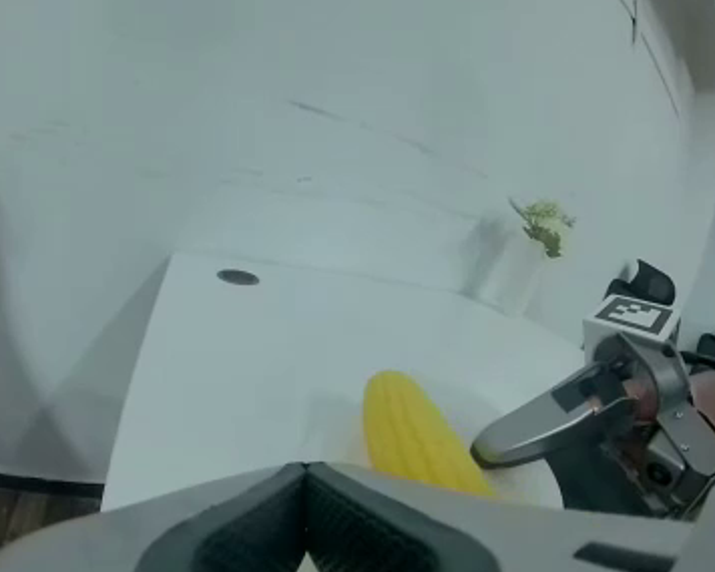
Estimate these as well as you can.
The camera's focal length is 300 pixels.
**Question:** Could you tell me how far apart the small plant @ (541, 229) and the point at (141, 243) really are?
**Answer:** Looks like 92.0 cm.

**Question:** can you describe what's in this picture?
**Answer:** a gripper's dark fingertips are in the foreground near a yellow corn cob, with another robot gripper on the right and a bit of greenery in a pale vase at the back.

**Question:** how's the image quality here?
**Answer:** a bit soft and hazy, with dull, cool lighting

**Question:** What's the depth of the point at (491, 296) in this frame?
**Answer:** About 93.7 cm.

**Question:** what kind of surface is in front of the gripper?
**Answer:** it's a plain white tabletop set against a pale wall.

**Question:** what depth is the small plant @ (541, 229) at
**Answer:** 75.7 cm or so.

